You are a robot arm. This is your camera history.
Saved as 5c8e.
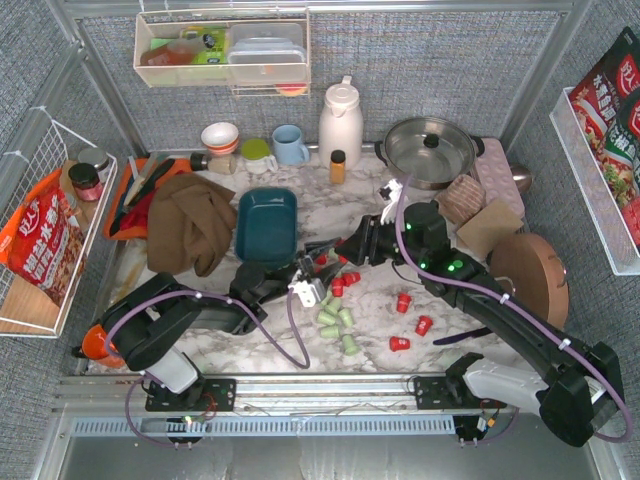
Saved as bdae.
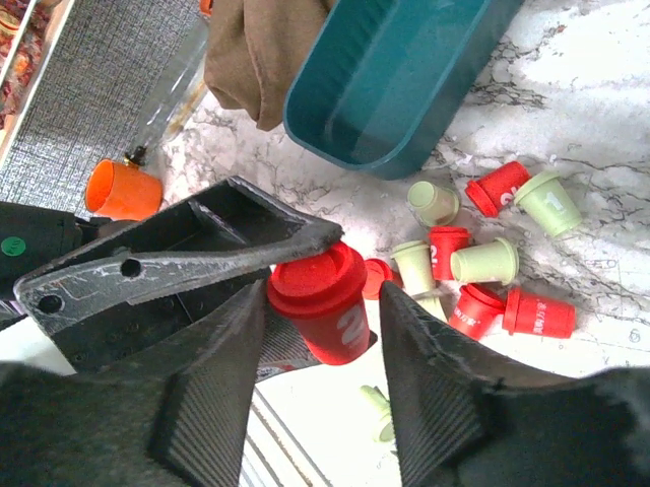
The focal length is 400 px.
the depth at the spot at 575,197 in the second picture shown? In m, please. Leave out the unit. 0.299
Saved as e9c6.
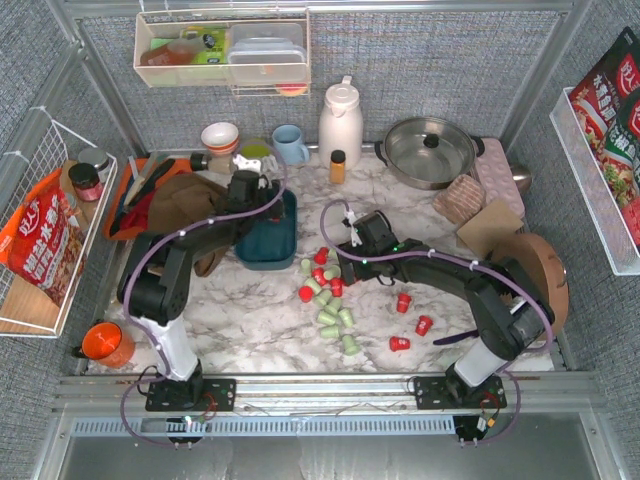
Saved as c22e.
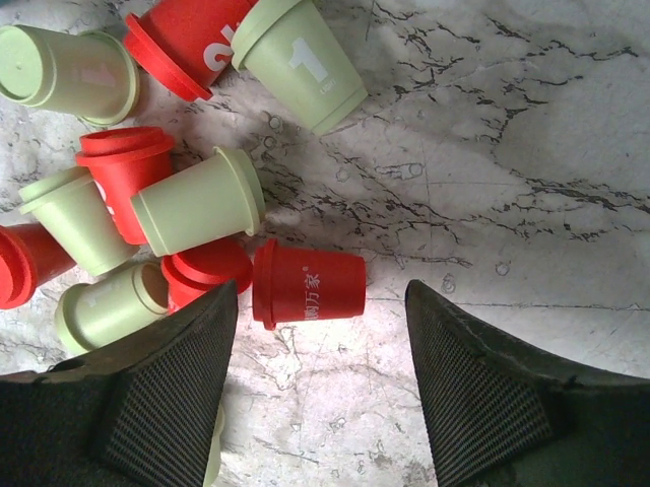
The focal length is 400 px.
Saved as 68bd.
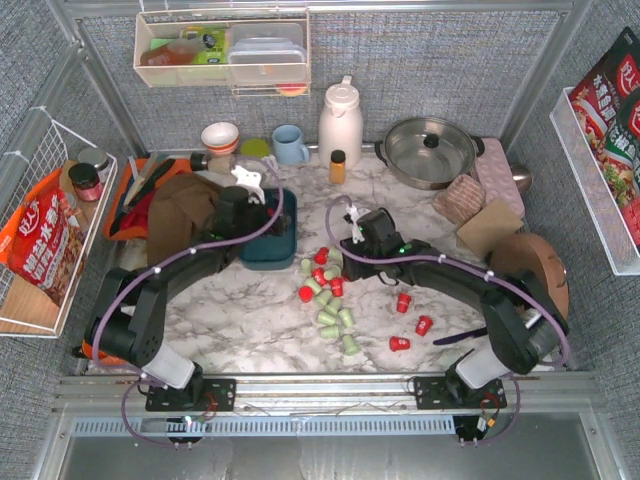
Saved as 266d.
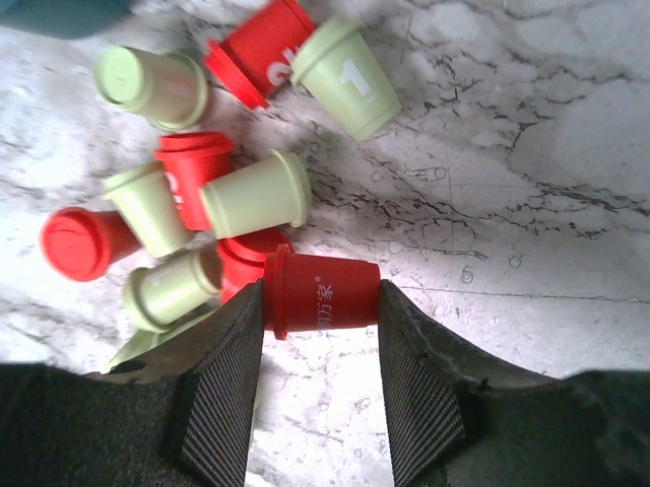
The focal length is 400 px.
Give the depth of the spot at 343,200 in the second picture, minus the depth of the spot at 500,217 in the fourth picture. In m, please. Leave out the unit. 0.270
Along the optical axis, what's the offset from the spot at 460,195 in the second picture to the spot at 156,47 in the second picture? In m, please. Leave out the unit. 0.315
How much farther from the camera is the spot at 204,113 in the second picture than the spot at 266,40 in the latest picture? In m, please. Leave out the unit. 0.455
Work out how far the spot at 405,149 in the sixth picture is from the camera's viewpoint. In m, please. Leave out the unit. 0.184
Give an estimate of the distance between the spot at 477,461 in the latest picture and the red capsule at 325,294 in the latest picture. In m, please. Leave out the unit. 0.083
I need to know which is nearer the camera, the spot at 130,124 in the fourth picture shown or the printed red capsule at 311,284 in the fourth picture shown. printed red capsule at 311,284 in the fourth picture shown
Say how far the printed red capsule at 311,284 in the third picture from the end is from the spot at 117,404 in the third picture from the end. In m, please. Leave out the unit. 0.090
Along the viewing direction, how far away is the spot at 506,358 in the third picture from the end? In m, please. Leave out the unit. 0.079
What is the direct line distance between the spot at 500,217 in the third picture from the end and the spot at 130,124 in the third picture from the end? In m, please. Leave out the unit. 0.160
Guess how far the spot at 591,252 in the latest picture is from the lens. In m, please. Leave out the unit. 0.176
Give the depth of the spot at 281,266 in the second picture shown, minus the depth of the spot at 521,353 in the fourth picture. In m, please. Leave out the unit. 0.060
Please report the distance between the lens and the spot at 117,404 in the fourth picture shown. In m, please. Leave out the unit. 0.062
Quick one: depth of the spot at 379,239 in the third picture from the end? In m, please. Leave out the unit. 0.168
